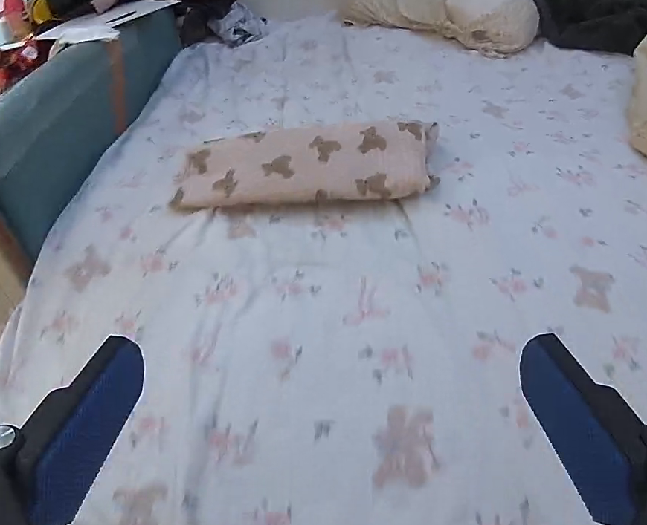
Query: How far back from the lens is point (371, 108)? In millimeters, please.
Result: 767 mm.
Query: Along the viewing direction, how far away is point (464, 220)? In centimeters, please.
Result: Around 52.2 cm.
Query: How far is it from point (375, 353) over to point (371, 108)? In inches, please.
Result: That's roughly 19.5 in.
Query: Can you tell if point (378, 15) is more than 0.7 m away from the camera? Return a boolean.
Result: true
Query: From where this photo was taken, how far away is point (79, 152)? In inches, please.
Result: Somewhere near 25.2 in.
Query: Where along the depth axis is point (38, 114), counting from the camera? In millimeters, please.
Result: Looks like 520 mm.
